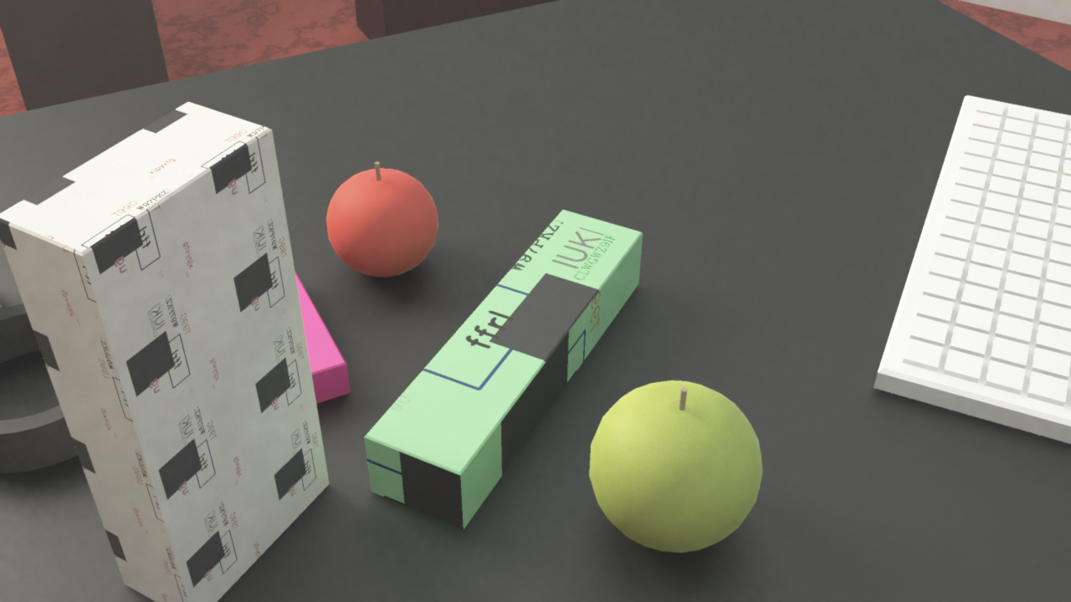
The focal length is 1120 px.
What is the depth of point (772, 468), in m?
0.503
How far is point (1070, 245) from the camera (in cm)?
61.1
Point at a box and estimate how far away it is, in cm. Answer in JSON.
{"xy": [503, 369], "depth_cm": 50.1}
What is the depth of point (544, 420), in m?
0.526
